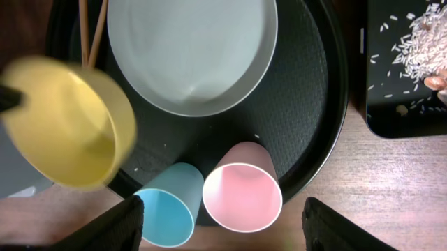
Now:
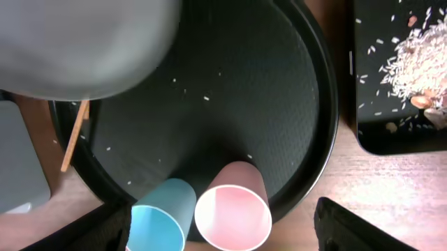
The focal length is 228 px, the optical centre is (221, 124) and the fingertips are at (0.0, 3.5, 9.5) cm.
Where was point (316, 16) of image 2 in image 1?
out of view
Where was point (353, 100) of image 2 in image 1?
[363, 82]
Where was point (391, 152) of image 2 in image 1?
[400, 136]
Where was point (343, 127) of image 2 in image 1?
[352, 110]
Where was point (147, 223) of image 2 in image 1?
[155, 205]
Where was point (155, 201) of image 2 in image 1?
[163, 185]
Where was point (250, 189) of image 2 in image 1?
[259, 167]
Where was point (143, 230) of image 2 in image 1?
[153, 212]
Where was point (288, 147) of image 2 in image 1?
[297, 124]
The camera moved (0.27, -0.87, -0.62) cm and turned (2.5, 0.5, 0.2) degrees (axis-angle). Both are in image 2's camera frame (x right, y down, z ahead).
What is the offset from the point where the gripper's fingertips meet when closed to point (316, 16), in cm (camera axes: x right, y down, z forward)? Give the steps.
Same point in image 1: out of view, so can't triangulate
Depth by eye ≈ 23.9 cm
Right of the camera ≈ 10.0 cm
Down from the camera ≈ -11.6 cm
Offset = (right, down, depth) - fingertips = (10.0, -11.6, 23.9) - (0.0, 3.5, 9.5) = (10.0, -15.1, 14.4) cm
Between the fingers? no
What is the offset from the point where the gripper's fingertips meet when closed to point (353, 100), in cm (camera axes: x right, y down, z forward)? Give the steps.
Same point in image 1: (363, 82)
Lens distortion: small
With the camera's turn undone = (363, 82) rotated by (-2.5, -0.5, -0.2) degrees = (359, 92)
Parallax in y = 92 - 100 = -8 px, too small to triangulate
Depth by eye ≈ 23.1 cm
Right of the camera ≈ 13.5 cm
Down from the camera ≈ -2.6 cm
Offset = (right, down, depth) - fingertips = (13.5, -2.6, 23.1) - (0.0, 3.5, 9.5) = (13.5, -6.1, 13.6) cm
Between the fingers? no
